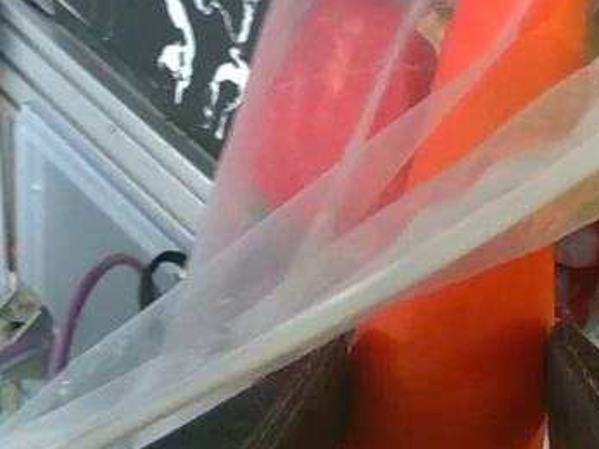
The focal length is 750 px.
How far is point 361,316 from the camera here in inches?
4.74

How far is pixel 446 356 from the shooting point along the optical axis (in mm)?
125

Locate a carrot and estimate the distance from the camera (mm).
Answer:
(449, 423), 123 mm

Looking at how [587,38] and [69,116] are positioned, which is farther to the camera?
[69,116]

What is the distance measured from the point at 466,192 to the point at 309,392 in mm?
45

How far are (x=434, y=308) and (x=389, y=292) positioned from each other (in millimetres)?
12

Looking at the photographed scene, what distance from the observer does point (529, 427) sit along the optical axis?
0.126 m

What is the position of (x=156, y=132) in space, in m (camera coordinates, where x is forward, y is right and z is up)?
(0.457, -0.079, 0.053)

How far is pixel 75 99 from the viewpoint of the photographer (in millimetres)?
509

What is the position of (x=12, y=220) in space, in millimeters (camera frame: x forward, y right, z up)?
(643, -218, 3)

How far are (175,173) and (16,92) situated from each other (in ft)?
0.543

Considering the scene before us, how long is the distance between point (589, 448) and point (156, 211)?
1.366 ft

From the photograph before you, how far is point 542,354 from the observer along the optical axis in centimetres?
13.0

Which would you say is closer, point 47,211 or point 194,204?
point 194,204

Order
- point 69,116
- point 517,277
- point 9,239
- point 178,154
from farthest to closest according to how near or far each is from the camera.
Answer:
point 9,239
point 69,116
point 178,154
point 517,277

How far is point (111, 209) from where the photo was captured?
1.723 ft

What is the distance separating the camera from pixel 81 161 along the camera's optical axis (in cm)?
52.5

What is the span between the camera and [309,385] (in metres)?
0.110
